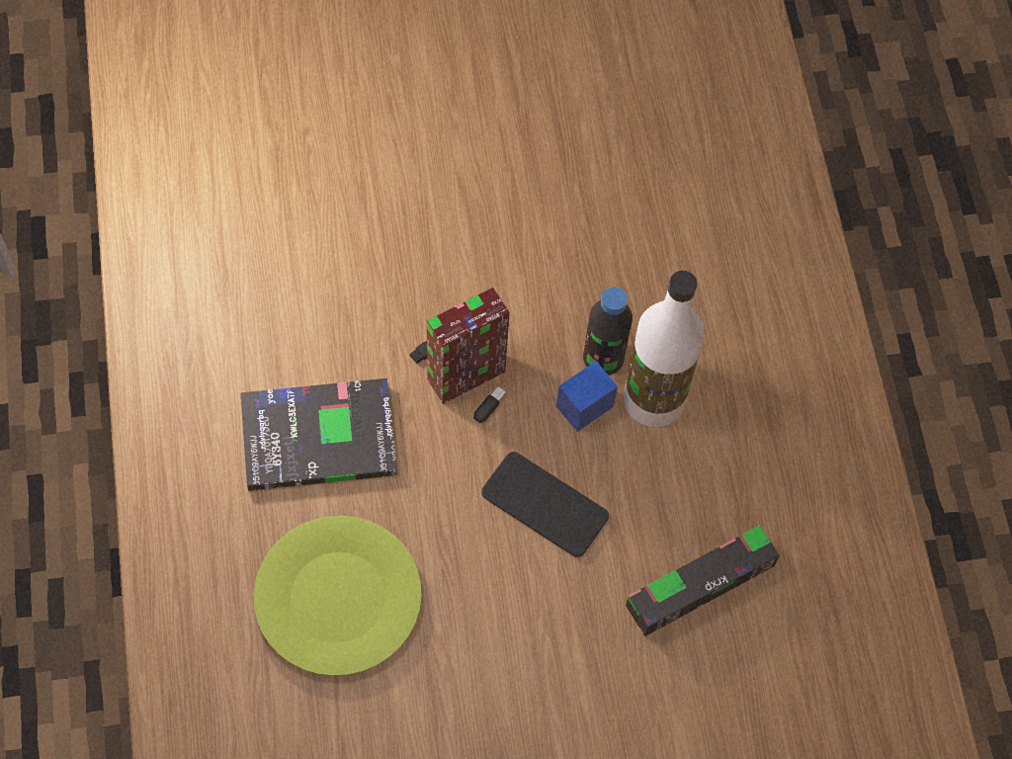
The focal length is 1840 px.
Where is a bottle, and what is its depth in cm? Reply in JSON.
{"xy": [664, 355], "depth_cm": 207.6}
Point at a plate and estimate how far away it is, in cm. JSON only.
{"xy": [337, 595], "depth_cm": 213.9}
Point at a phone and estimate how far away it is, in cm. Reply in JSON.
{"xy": [545, 504], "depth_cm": 219.2}
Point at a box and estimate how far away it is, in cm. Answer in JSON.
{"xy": [467, 345], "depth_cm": 214.2}
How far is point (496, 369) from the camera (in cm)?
224.9
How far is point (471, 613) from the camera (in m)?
2.14
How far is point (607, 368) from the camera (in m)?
2.26
